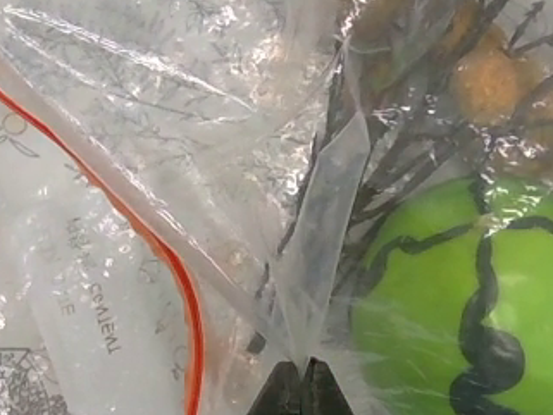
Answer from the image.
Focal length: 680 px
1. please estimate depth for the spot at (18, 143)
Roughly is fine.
It's about 253 millimeters away.
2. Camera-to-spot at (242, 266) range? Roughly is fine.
That's 242 millimeters.
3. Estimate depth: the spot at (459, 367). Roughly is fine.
186 millimeters, roughly.
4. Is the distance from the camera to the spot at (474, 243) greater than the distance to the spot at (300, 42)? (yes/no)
no
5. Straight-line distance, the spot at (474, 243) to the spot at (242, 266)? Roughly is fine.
The distance is about 85 millimeters.
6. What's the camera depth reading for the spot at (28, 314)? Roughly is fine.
The spot at (28, 314) sits about 255 millimeters away.
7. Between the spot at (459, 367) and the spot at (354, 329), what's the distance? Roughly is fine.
About 34 millimeters, straight-line.
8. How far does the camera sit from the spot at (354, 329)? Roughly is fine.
Close to 203 millimeters.
